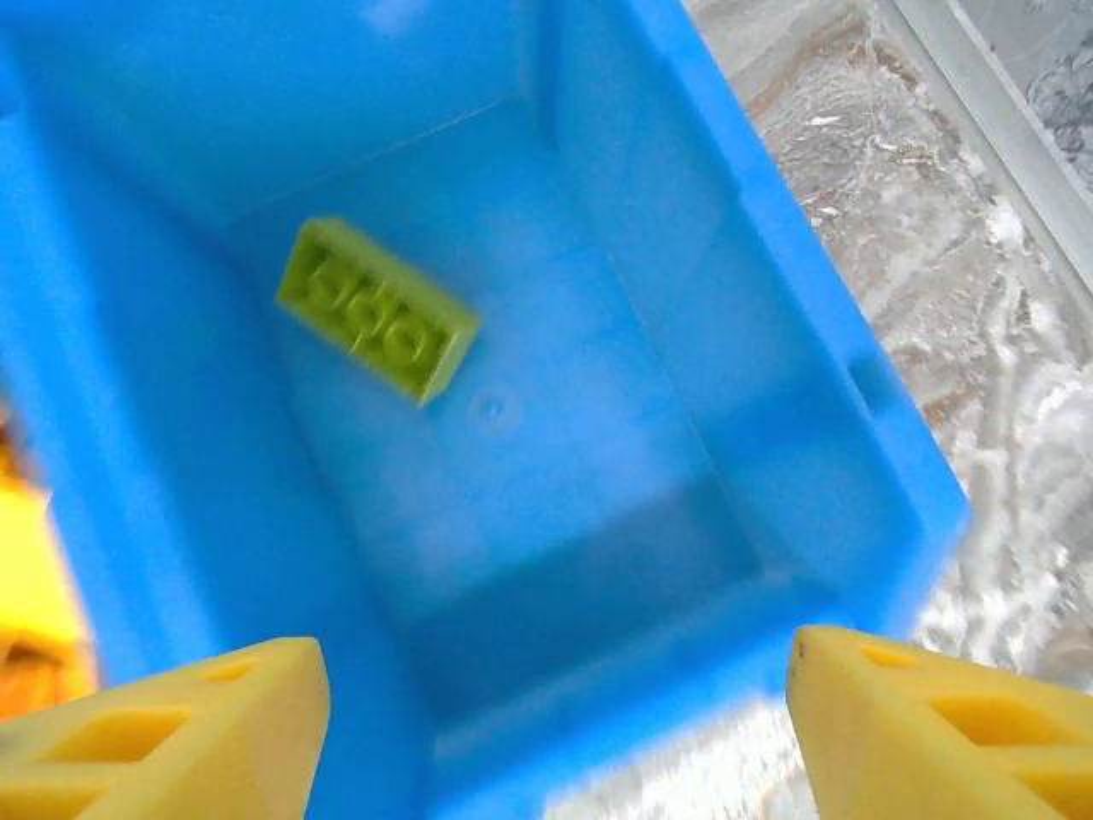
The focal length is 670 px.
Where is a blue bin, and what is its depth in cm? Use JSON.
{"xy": [673, 465], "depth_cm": 23.8}
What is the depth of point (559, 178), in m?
0.252
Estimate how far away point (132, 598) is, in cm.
12.4
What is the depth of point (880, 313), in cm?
25.2
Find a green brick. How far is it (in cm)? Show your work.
Position in the image: (359, 294)
Opposite edges: (293, 248), (458, 366)
Span in the image = sqrt((458 - 293)**2 + (366 - 248)**2) = 203 px
Actual span ~ 6.5 cm
Distance = focal length * actual span / span in the image = 670 * 6.5 / 203 = 21.5 cm
